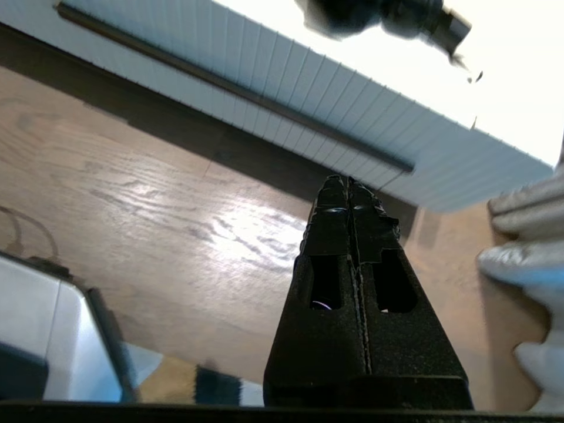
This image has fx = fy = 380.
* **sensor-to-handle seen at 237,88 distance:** 59.0 centimetres
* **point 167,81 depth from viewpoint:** 66.8 centimetres
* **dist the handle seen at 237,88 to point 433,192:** 39.0 centimetres
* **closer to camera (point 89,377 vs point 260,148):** Point 89,377
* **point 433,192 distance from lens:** 67.5 centimetres
